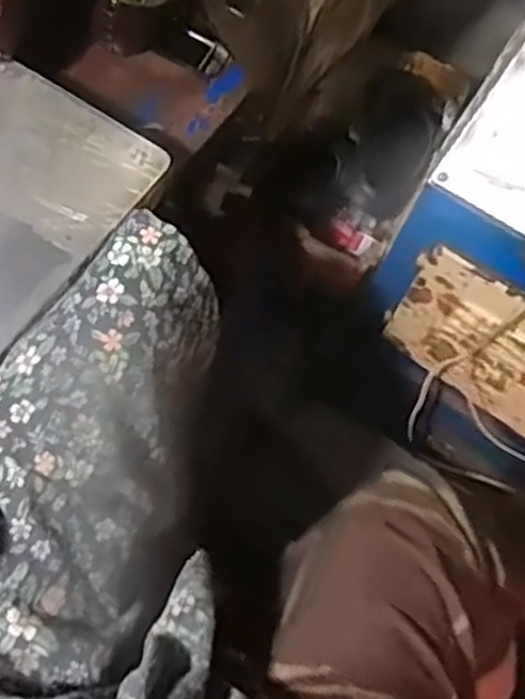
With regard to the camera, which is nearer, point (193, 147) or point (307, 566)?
point (307, 566)

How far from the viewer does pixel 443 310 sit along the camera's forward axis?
1.025 meters

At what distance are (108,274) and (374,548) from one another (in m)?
0.301

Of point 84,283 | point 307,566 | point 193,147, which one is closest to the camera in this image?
point 84,283

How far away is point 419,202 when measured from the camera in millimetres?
895

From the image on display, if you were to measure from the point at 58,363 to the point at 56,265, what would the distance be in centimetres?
10.5

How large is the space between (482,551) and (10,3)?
641mm

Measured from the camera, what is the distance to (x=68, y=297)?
595 mm

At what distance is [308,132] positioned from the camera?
50.05 inches

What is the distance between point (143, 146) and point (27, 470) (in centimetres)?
30.3

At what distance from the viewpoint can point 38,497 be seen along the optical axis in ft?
1.771

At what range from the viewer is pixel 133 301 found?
23.28 inches

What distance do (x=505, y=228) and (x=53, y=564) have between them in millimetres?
564

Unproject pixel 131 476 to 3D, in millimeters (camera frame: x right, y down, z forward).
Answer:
(-97, 90, 592)

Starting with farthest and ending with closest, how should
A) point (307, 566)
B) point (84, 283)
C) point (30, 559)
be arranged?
point (307, 566) → point (84, 283) → point (30, 559)

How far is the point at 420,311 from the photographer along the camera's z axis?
107.4 cm

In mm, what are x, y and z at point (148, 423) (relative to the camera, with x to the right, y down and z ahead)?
(-87, 53, 603)

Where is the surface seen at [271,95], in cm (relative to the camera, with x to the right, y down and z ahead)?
(1.0, -27.1, 82.1)

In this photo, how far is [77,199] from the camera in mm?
664

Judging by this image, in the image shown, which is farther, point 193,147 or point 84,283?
point 193,147

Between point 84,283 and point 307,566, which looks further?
point 307,566

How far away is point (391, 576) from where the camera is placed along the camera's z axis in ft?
2.136

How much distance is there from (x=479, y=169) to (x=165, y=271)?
384mm
